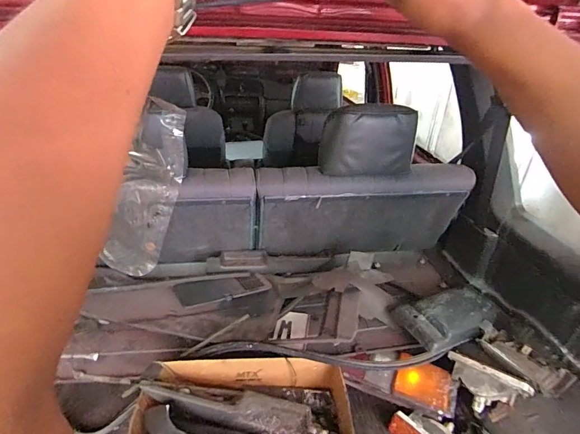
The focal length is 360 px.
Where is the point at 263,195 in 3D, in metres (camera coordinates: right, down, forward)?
(-0.069, -0.057, 0.961)

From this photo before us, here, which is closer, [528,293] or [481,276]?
[528,293]

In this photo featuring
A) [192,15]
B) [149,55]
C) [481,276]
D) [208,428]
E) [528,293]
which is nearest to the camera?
[149,55]

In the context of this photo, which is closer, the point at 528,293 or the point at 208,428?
the point at 208,428

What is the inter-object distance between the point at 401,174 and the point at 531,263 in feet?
1.308

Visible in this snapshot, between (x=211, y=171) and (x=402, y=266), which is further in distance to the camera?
(x=402, y=266)

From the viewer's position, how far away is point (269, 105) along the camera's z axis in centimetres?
281.0

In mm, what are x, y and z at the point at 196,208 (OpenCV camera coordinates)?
(-253, -24, 980)

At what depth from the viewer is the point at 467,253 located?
44.69 inches

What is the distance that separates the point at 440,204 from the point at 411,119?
28.7 cm

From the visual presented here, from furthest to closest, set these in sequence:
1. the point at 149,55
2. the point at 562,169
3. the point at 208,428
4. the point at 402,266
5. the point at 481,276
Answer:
the point at 402,266, the point at 481,276, the point at 208,428, the point at 562,169, the point at 149,55

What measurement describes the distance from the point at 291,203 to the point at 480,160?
56.8cm

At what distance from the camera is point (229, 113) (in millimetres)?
2802

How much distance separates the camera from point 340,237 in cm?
115.4

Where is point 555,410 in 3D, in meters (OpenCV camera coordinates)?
(0.547, 0.400, 0.747)

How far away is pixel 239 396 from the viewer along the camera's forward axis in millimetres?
740

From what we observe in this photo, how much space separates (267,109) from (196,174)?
78.70 inches

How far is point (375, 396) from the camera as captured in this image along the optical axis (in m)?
0.851

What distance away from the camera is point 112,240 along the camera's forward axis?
0.936m

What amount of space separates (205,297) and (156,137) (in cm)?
46.2

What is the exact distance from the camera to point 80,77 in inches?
5.51

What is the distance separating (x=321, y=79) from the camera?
1.786m

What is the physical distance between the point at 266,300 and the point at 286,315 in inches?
2.85
